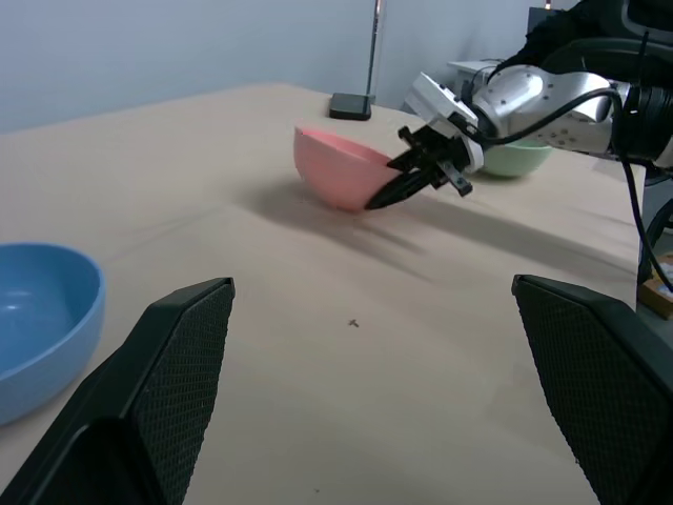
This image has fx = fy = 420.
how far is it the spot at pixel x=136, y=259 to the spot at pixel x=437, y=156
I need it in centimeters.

28.3 cm

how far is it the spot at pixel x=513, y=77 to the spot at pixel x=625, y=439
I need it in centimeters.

39.4 cm

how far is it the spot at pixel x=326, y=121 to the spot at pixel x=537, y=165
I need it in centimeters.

37.2 cm

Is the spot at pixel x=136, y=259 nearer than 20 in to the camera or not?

yes

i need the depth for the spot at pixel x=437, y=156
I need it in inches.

15.2 in

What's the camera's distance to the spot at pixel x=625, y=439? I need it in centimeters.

6.4 cm

